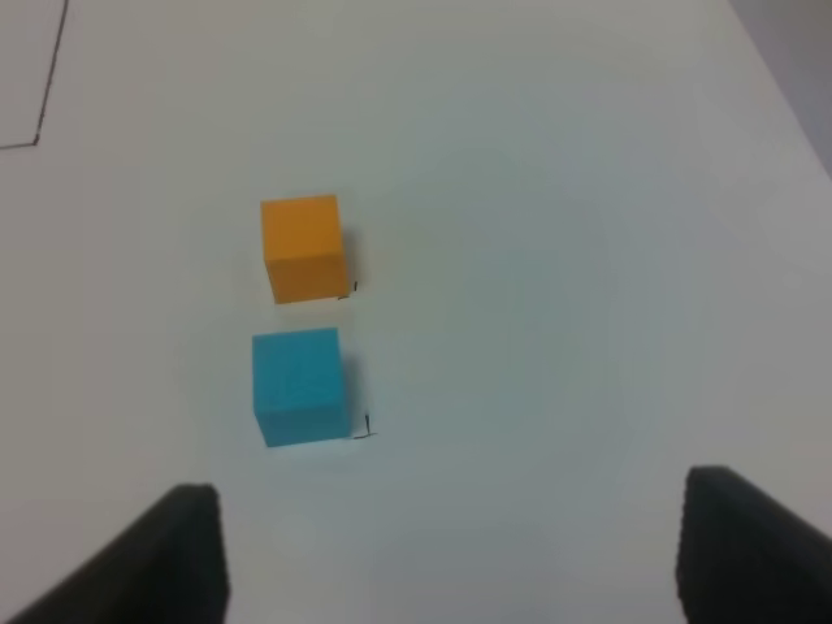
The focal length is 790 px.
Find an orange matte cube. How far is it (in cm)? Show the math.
Location: (304, 256)
Edge pixels: (298, 199), (310, 299)
Span in pixels = √((310 − 298)² + (299 − 199)²) = 101 px
Real span ≈ 5.3 cm
Depth = focal length × real span ÷ span in pixels = 790 × 5.3 ÷ 101 = 41.5 cm
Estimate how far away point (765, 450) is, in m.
0.384
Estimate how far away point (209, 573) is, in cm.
11.0
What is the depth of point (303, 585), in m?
0.347
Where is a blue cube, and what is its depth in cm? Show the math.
Location: (299, 373)
Edge pixels: (291, 333), (305, 440)
Span in pixels = √((305 − 291)² + (440 − 333)²) = 108 px
Real span ≈ 5.2 cm
Depth = focal length × real span ÷ span in pixels = 790 × 5.2 ÷ 108 = 38.0 cm
